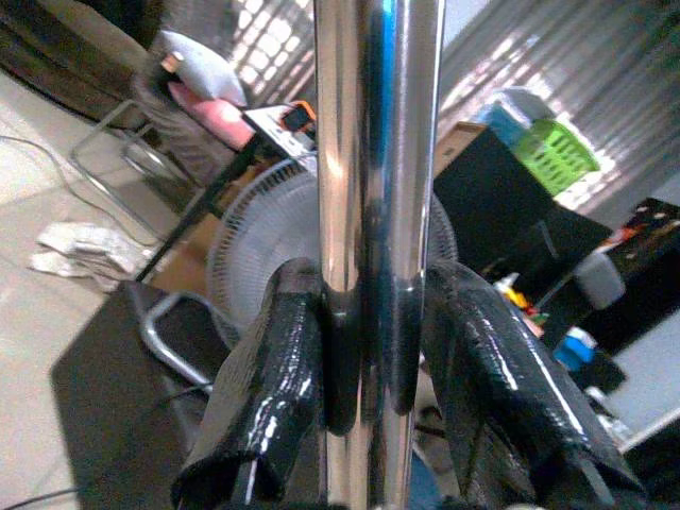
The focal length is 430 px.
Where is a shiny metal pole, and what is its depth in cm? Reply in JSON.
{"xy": [395, 112], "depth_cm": 6.8}
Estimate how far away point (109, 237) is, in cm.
129.7
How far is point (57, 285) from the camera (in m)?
1.124
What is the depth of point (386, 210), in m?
0.073
